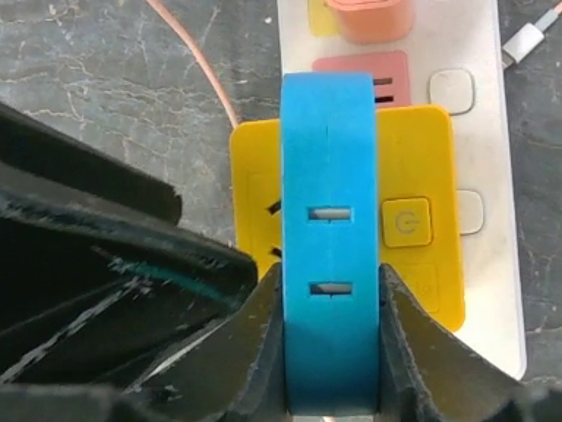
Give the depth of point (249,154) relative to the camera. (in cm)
16.8
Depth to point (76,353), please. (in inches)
5.0
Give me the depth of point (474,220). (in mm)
213
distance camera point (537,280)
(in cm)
23.6
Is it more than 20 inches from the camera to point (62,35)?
No.
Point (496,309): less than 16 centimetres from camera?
No.
